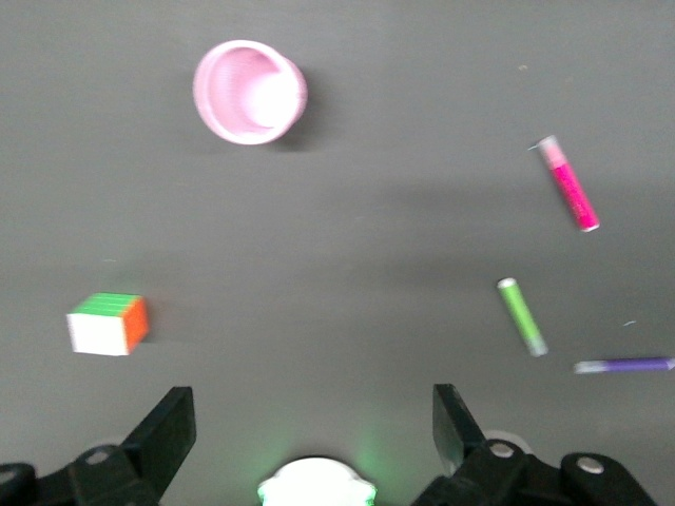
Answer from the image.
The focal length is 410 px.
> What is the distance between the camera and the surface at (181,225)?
I'd say 52.4 cm.
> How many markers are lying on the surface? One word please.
Three
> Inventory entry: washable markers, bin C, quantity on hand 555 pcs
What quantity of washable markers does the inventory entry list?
555 pcs
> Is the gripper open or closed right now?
Open
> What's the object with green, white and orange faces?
It's a puzzle cube, like a Rubik's cube.
